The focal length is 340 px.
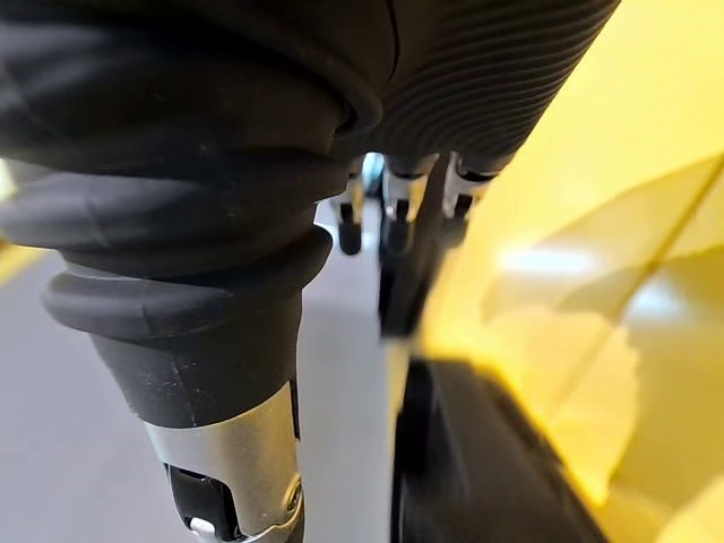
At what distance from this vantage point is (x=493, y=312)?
6.21 inches

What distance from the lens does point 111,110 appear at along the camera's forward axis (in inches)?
1.46

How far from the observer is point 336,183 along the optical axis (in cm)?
6.4

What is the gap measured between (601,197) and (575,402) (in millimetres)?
68

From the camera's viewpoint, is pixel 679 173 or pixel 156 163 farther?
pixel 679 173

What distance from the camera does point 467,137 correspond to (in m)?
0.088

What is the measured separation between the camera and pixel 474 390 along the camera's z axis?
5.20 inches

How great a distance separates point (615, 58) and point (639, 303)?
0.085 metres

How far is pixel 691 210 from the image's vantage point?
0.287 ft

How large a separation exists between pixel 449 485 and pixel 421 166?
0.347 feet

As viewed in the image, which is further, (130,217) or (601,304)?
(601,304)

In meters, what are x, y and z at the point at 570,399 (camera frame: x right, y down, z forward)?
(0.072, 0.038, 0.113)

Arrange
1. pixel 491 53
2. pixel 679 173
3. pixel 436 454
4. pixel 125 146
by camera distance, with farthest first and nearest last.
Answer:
1. pixel 436 454
2. pixel 679 173
3. pixel 491 53
4. pixel 125 146

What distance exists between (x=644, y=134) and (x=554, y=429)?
0.321 ft

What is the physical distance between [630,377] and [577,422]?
0.023 m

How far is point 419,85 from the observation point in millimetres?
70

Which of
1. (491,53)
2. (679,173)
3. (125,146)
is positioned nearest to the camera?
(125,146)

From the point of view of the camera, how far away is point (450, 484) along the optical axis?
0.113 meters

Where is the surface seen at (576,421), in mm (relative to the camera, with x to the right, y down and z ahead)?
(72, 44, 110)

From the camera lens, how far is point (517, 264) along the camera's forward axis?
14.6 cm

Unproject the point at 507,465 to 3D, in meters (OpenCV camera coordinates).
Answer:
(0.046, 0.054, 0.102)

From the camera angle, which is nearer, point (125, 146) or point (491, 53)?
point (125, 146)
